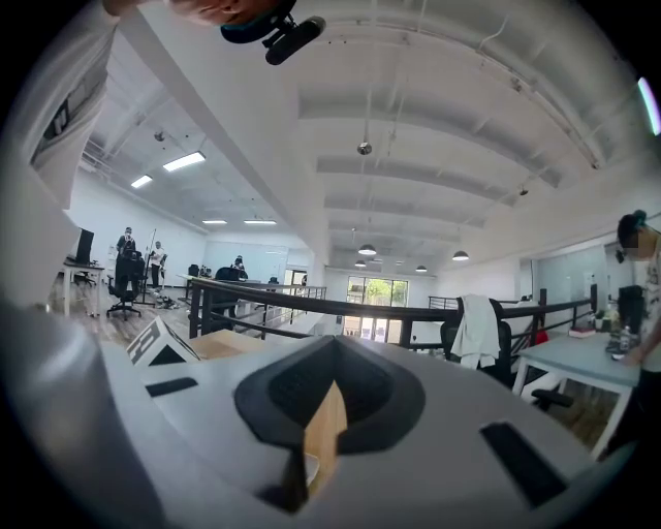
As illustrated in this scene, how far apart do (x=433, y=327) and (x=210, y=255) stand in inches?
406.16

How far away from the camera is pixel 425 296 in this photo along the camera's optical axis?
6176 millimetres

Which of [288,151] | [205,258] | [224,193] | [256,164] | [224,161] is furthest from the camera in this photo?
[205,258]

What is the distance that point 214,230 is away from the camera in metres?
5.740

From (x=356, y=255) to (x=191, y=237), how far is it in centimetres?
711.8

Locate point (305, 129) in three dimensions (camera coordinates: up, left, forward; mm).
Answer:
(2324, 509, 2260)

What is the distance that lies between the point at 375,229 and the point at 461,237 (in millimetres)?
3461

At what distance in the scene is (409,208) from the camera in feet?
14.749

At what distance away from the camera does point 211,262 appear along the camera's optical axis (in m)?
5.551

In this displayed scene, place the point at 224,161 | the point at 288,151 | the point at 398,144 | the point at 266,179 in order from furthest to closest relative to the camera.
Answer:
the point at 224,161 → the point at 398,144 → the point at 288,151 → the point at 266,179

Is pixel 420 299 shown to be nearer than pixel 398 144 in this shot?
No

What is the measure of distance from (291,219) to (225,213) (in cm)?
455.6

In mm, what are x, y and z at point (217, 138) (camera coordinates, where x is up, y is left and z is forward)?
(1031, 985, 930)

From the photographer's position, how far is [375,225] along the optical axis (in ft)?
18.644

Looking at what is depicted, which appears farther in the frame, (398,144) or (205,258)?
(205,258)

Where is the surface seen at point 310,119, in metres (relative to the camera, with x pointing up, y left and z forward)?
(2.233, 0.372, 1.946)

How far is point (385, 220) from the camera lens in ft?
17.279

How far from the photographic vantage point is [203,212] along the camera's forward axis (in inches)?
211.18

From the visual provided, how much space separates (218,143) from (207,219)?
6.095m

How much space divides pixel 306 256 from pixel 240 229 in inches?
116.50

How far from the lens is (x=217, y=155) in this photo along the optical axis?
257.9 centimetres

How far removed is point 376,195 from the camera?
166.13 inches

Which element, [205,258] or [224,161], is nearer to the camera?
[224,161]
